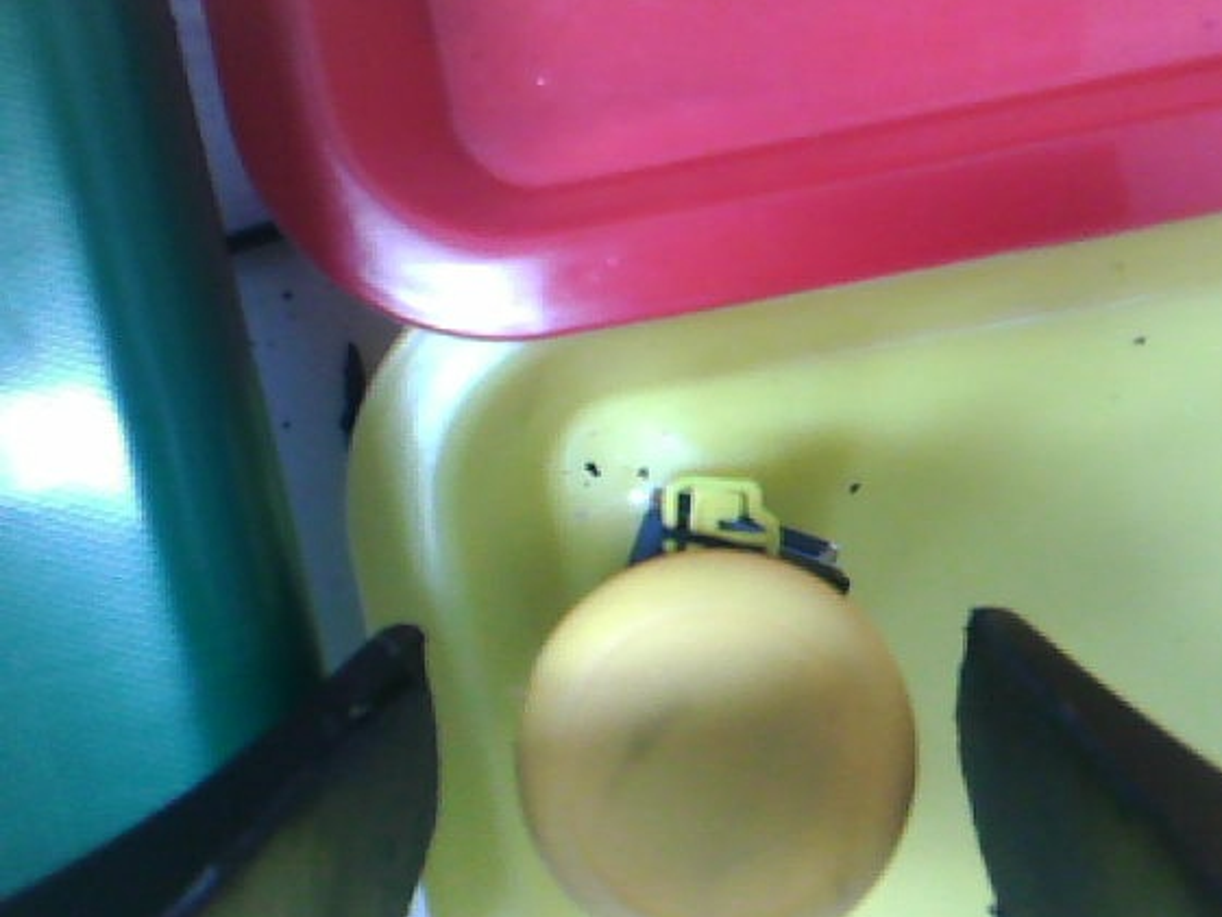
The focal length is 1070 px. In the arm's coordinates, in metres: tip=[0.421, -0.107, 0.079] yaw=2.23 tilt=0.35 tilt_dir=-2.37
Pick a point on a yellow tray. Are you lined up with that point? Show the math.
Yellow tray: pixel (1125, 438)
Spot straight below the gripper: (717, 702)
Gap right in the picture ≈ 0.065 m
Gap up in the picture ≈ 0.025 m
Picture right, in the arm's axes = (cos(yaw), sin(yaw)) = (cos(2.23), sin(2.23)) = (-0.612, 0.790)
Picture up, in the arm's axes = (-sin(yaw), cos(yaw)) = (-0.790, -0.612)
Move = gap right × picture right + gap up × picture up = 0.065 × (-0.612, 0.790) + 0.025 × (-0.790, -0.612) = (-0.060, 0.036) m
New position = tip + move = (0.421, -0.107) + (-0.060, 0.036) = (0.361, -0.071) m
Length of the move = √((-0.060)² + 0.036²) = 0.070 m
Lined up (within 0.02 m)? 0.070 ≥ 0.02, so no
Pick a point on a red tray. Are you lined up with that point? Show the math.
Red tray: pixel (530, 123)
Spot straight below the gripper: (717, 702)
Gap right in the picture ≈ -0.030 m
Gap up in the picture ≈ 0.076 m
Picture right, in the arm's axes = (cos(yaw), sin(yaw)) = (cos(2.23), sin(2.23)) = (-0.612, 0.790)
Picture up, in the arm's axes = (-sin(yaw), cos(yaw)) = (-0.790, -0.612)
Move = gap right × picture right + gap up × picture up = -0.030 × (-0.612, 0.790) + 0.076 × (-0.790, -0.612) = (-0.042, -0.070) m
New position = tip + move = (0.421, -0.107) + (-0.042, -0.070) = (0.379, -0.177) m
Length of the move = √((-0.042)² + (-0.070)²) = 0.082 m
Lined up (within 0.02 m)? 0.082 ≥ 0.02, so no
